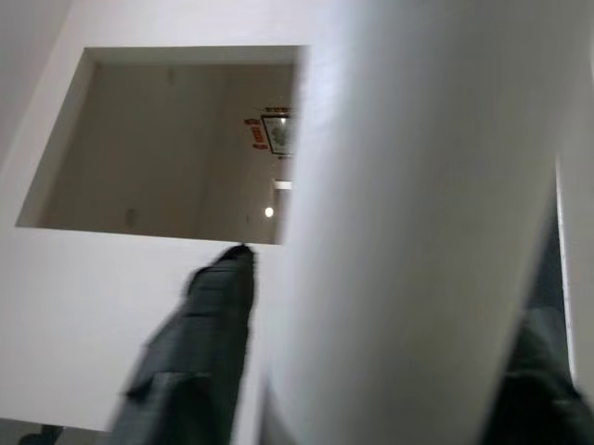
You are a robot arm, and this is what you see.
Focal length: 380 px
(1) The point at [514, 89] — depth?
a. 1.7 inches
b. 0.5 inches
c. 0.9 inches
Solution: a
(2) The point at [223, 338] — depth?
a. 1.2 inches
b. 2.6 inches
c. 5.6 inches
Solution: b
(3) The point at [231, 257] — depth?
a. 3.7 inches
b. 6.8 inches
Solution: a
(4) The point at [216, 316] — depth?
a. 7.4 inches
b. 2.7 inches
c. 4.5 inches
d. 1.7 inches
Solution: b
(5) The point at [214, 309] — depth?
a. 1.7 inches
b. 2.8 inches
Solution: b
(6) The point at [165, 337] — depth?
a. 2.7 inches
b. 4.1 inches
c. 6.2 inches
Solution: a
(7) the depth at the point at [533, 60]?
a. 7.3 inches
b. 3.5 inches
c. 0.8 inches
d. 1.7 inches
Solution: d
